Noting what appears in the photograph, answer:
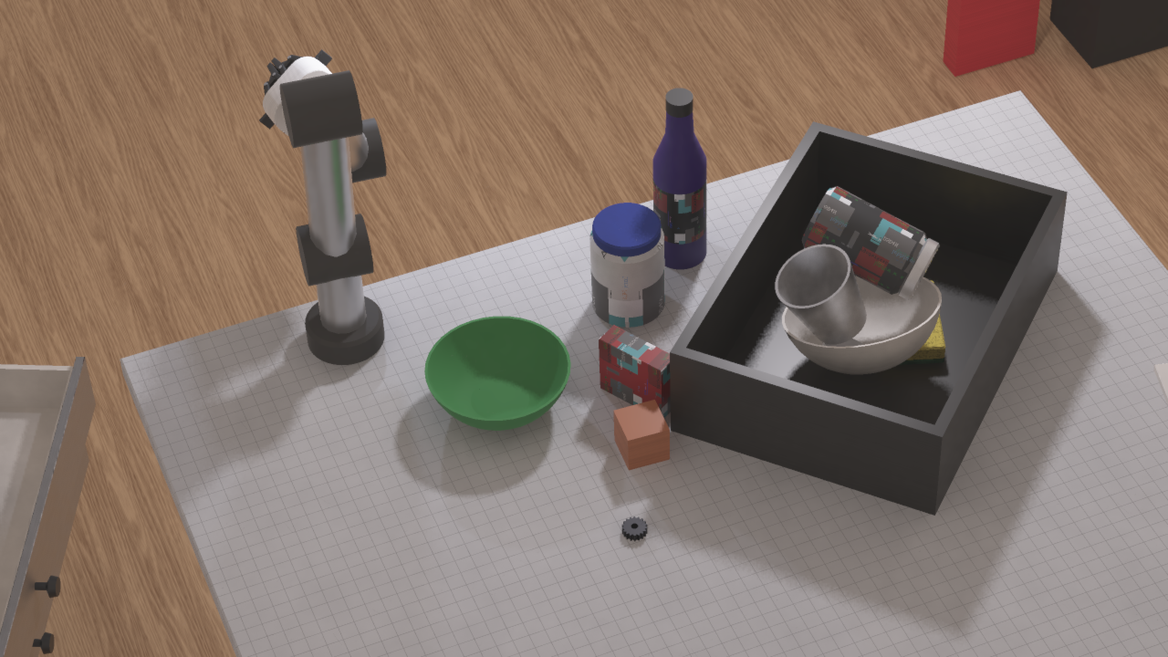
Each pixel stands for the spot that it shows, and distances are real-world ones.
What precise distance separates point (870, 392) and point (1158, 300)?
35.7 centimetres

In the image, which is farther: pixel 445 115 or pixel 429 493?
pixel 445 115

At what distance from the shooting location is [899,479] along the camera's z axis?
283.4 cm

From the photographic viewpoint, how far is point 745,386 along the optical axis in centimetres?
284.2

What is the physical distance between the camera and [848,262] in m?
2.875

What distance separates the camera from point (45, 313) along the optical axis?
425.8 cm

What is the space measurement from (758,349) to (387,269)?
1382 millimetres

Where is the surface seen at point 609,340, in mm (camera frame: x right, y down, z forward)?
(27, 13, 2934)

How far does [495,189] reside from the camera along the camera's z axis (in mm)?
4430

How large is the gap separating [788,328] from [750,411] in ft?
0.437

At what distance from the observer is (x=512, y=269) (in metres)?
3.128

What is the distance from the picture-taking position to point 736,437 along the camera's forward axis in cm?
290.3

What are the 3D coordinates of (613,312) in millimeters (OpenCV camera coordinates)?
(33, -18, 3037)

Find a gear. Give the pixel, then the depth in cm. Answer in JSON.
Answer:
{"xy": [634, 528], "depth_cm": 284.7}

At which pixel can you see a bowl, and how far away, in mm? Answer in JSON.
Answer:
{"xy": [497, 371], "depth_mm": 3006}

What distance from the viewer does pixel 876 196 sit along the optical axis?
312.8 centimetres

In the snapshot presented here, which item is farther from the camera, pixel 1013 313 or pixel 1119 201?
pixel 1119 201

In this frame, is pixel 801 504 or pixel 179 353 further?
pixel 179 353

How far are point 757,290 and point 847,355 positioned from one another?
0.210 meters
